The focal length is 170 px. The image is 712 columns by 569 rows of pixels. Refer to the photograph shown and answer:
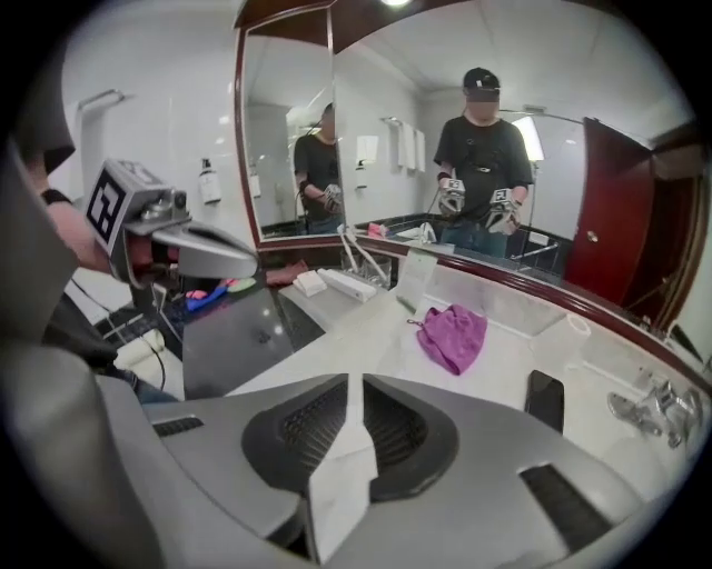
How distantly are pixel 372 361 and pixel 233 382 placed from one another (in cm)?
26.3

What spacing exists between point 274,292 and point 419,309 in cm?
45.0

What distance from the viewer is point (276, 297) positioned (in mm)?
498

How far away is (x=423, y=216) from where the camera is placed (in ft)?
5.370

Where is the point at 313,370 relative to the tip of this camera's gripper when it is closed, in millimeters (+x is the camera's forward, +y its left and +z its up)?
(171, 73, -94)

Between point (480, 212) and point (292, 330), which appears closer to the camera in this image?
point (292, 330)

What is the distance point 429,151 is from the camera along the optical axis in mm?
1250

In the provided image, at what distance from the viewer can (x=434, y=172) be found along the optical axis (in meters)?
1.349

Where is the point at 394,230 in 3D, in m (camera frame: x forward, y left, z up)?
(1.364, -0.310, 0.495)

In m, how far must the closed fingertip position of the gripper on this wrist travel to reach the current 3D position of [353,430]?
0.159

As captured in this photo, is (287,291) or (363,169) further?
(363,169)

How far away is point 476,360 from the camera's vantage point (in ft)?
0.871

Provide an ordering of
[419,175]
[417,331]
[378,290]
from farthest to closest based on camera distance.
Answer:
[419,175] > [378,290] > [417,331]

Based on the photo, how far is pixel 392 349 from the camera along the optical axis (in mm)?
312

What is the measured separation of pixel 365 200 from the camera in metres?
1.015

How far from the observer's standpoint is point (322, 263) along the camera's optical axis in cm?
67.3

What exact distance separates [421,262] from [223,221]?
700mm

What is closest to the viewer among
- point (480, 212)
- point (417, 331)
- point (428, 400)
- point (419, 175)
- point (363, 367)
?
point (428, 400)

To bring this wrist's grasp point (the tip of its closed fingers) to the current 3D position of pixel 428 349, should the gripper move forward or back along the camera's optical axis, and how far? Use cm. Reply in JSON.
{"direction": "forward", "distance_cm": 18.5}

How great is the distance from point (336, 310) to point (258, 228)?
525 millimetres

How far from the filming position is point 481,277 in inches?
13.16

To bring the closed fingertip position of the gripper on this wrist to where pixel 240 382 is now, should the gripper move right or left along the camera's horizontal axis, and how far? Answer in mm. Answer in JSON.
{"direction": "left", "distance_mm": 206}

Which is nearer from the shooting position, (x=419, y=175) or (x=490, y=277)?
(x=490, y=277)

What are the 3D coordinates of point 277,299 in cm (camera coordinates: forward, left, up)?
(48.5, 24.6, -3.3)

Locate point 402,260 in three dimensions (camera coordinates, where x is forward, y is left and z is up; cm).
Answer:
(47.8, -13.0, 8.2)

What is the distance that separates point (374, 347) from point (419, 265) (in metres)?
0.215

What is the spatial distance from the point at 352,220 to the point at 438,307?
781mm
